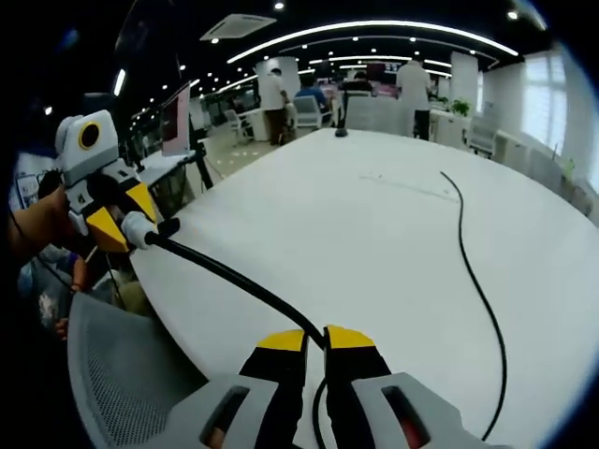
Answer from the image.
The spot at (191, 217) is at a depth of 0.497 m.
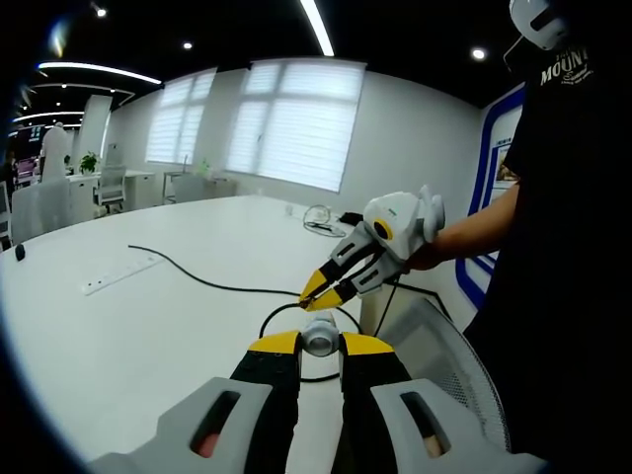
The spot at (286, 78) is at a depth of 2.291 m.
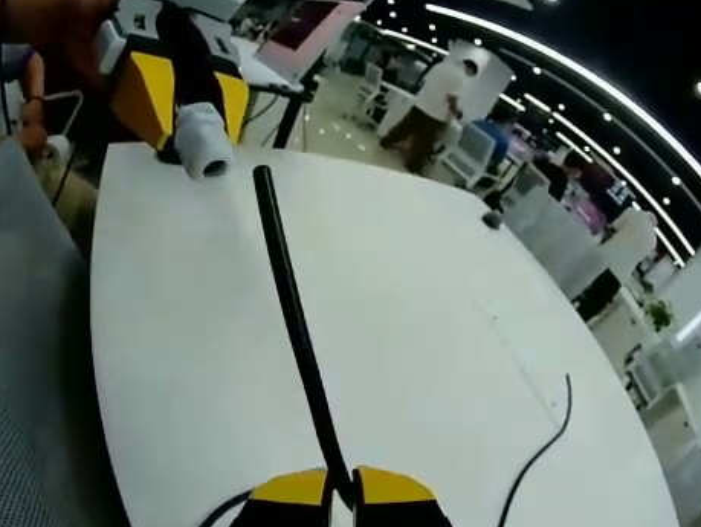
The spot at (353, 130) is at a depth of 4.048 m.
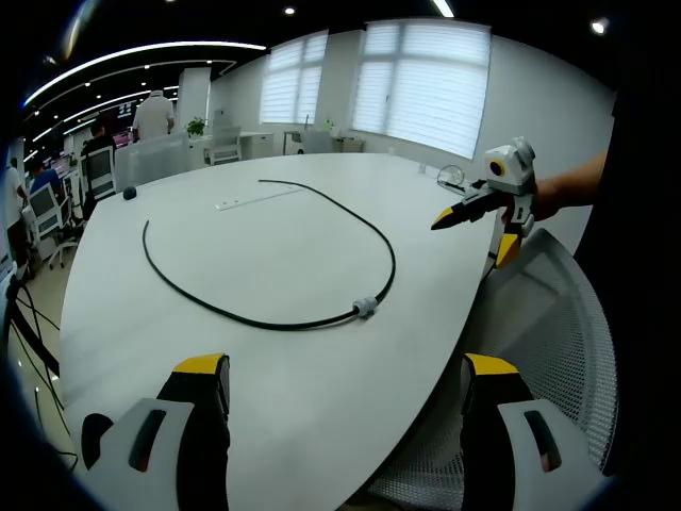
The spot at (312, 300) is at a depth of 0.303 m.
